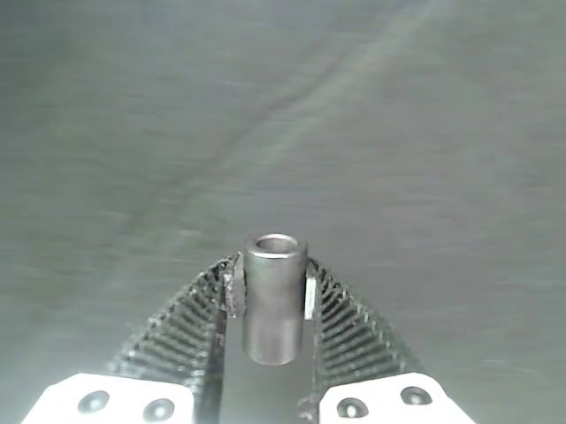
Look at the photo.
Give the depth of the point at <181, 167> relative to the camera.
Approx. 7.0 inches.
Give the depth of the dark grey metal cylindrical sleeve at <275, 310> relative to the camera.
Approx. 4.9 inches.
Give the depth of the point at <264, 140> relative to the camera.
Approx. 6.9 inches.
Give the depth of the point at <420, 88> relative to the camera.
Approx. 6.6 inches.
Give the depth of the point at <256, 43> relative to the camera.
Approx. 6.4 inches.
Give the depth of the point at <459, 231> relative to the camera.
Approx. 7.3 inches.
